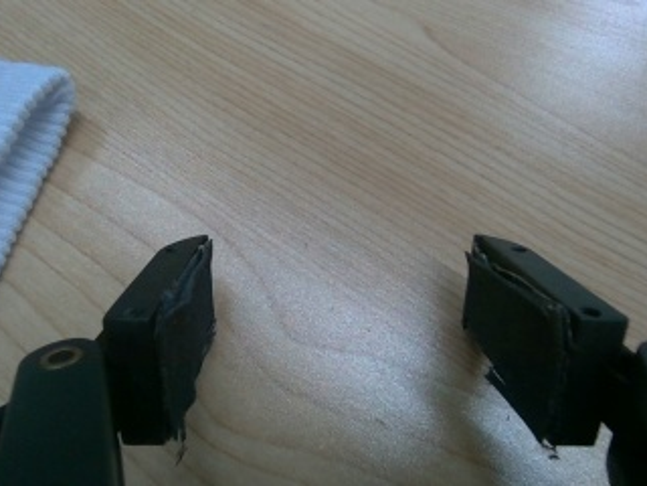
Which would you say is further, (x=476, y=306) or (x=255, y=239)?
(x=255, y=239)

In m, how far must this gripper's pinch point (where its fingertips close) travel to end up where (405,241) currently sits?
0.02

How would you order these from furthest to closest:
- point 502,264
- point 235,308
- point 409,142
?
point 409,142, point 235,308, point 502,264

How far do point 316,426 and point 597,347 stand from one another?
59 mm

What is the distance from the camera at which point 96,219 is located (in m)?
0.12

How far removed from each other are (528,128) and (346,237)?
6.6 cm

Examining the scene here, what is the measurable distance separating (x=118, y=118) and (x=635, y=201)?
15.1cm

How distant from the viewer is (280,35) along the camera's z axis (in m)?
0.15

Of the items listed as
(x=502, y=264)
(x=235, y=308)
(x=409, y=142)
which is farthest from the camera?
(x=409, y=142)

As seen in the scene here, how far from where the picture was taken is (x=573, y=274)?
4.56 inches

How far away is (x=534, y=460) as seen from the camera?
3.83 inches

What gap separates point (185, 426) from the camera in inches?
3.80

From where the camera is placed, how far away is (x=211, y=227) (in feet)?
0.38

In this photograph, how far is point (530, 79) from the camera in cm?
14.2

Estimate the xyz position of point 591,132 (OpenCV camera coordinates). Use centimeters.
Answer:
(7.9, -3.3, 13.4)

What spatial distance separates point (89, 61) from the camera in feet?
0.46

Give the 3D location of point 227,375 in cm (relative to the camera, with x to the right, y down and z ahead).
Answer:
(-2.3, 3.1, 10.2)

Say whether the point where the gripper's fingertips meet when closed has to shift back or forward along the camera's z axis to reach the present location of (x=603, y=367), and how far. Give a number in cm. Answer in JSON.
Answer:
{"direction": "back", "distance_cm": 4.9}

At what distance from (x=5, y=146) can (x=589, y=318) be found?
0.13 metres

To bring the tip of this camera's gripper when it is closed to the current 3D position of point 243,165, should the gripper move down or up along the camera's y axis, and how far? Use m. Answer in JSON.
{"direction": "up", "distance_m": 0.029}

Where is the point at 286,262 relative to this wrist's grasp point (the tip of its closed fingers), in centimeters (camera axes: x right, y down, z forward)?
(-1.3, -0.1, 0.1)

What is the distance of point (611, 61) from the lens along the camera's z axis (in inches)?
5.74

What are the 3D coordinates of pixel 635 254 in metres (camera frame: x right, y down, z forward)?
(0.082, 0.003, 0.119)

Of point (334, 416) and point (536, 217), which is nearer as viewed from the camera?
point (334, 416)

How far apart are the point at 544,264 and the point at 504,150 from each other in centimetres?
6.2

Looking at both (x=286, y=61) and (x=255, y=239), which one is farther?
(x=286, y=61)

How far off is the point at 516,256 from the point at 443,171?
50mm
